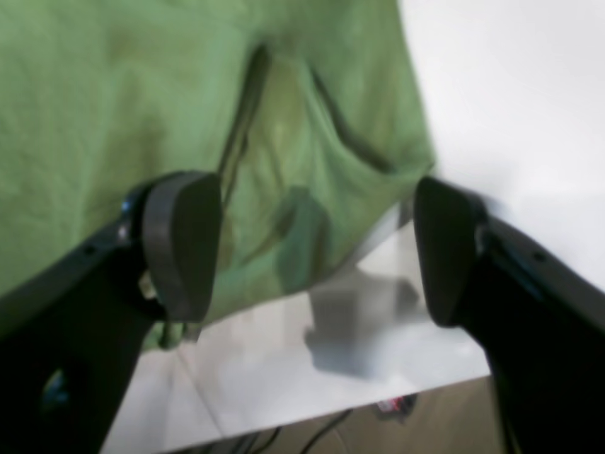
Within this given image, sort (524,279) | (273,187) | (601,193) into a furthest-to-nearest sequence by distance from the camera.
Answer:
(273,187) → (601,193) → (524,279)

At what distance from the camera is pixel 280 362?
182mm

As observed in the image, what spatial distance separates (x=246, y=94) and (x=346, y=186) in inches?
2.30

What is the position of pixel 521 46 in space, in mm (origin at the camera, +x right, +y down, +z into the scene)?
(70, -58, 108)

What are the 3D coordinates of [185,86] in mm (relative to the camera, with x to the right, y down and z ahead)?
(-53, -64, 158)

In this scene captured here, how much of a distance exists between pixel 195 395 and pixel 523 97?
0.752 feet

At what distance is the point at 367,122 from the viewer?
133 mm

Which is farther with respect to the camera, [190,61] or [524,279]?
[190,61]

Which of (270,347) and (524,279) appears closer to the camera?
(524,279)

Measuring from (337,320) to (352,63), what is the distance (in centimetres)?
11.1

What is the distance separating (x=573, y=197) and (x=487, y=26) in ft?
0.208

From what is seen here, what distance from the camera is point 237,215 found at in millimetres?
165

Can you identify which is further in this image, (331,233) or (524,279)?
(331,233)

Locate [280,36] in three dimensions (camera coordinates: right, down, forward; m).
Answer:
(-0.009, -0.075, 0.137)

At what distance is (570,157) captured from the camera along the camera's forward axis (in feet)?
0.363

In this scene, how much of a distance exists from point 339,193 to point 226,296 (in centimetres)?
8.6

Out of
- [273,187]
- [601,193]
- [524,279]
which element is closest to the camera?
[524,279]

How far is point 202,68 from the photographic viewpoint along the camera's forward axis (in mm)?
153

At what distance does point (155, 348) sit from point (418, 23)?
0.221m

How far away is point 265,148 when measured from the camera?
0.153 m

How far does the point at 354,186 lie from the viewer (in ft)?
0.454

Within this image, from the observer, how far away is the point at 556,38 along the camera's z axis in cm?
10.3

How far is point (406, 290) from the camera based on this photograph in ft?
0.476
